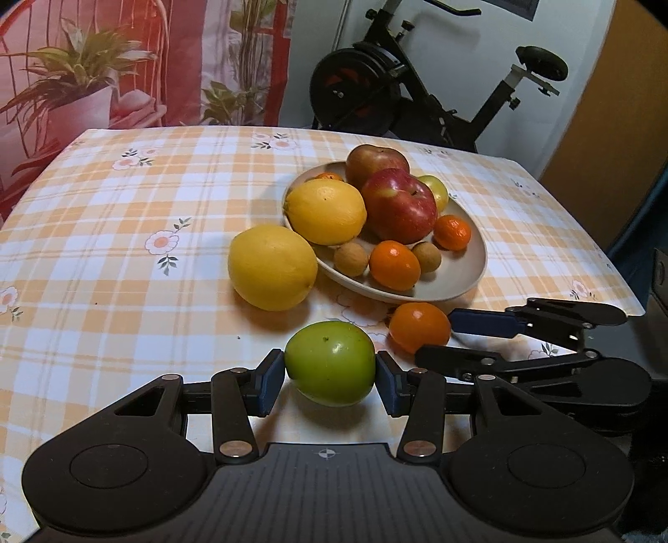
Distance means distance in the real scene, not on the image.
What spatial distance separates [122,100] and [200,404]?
635 mm

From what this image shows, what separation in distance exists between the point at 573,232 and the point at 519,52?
0.817 m

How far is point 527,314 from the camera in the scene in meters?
0.188

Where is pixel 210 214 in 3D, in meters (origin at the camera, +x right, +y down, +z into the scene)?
(-0.109, -0.064, 0.274)

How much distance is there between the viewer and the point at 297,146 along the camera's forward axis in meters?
0.395

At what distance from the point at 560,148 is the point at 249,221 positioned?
0.876 metres

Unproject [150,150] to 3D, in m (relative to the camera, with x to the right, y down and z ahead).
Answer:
(-0.235, -0.176, 0.341)

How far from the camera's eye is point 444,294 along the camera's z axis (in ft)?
0.813

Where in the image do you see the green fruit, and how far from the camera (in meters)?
[330,362], 0.133 meters

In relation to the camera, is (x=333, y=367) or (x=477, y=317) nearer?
(x=333, y=367)

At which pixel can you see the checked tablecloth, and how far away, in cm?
(105,217), 24.7 cm

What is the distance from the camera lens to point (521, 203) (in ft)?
1.393

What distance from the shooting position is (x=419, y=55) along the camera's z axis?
1.170 m

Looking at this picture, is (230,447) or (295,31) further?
(295,31)

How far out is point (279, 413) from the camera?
0.565 feet

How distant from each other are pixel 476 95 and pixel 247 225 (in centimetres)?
140.3

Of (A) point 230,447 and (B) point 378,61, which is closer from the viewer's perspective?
(A) point 230,447

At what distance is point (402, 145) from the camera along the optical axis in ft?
1.548

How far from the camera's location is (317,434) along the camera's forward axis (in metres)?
0.167
